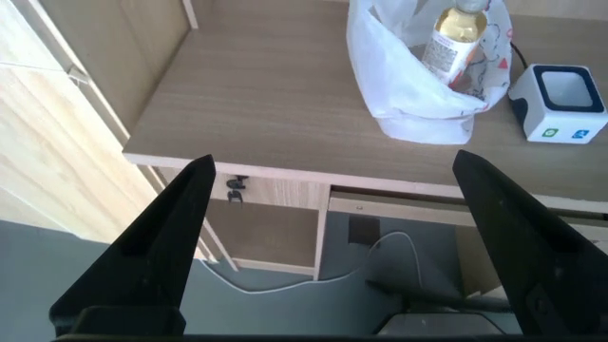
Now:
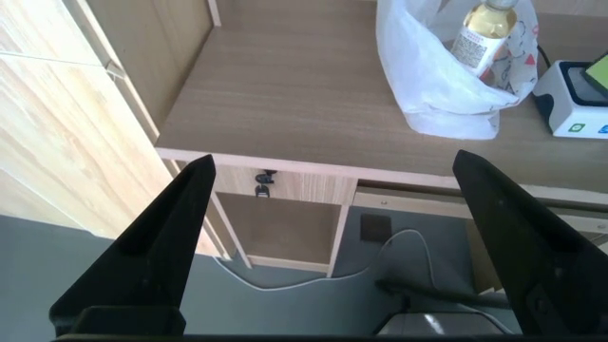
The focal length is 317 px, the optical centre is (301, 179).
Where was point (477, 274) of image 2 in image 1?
[465, 277]
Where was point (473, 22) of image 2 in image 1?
[444, 26]
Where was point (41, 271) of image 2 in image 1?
[26, 274]
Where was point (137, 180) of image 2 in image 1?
[114, 185]
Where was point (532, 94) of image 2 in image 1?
[508, 98]
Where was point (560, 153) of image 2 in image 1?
[533, 158]
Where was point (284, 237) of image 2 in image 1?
[270, 239]
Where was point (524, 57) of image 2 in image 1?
[498, 61]
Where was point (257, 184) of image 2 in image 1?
[229, 190]
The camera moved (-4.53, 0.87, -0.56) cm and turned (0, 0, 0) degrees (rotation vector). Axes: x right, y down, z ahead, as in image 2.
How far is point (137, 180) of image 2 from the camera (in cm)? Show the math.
In image 1: (114, 185)
Lens distortion: small
Without the rotation = (114, 185) rotated by (0, 0, 0) degrees = (114, 185)
Shift in x = 114 − 137 = -23 px
Pixels from centre = 114 − 301 = -187 px
Depth = (focal length × move right − pixels from centre × move ahead) ÷ shift = (317 × (-4.53) − (-187) × (-0.56)) ÷ (-23) = (-1436.01 − 104.72) ÷ (-23) = -1540.73 ÷ (-23) = 67.0 cm
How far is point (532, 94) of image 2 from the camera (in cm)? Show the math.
In image 1: (508, 98)
Lens distortion: small
Without the rotation = (508, 98) rotated by (0, 0, 0) degrees = (508, 98)
Shift in x = 508 − 532 = -24 px
Pixels from centre = 508 − 301 = 207 px
Depth = (focal length × move right − pixels from centre × move ahead) ÷ shift = (317 × (-4.53) − 207 × (-0.56)) ÷ (-24) = (-1436.01 − (-115.92)) ÷ (-24) = -1320.09 ÷ (-24) = 55.0 cm
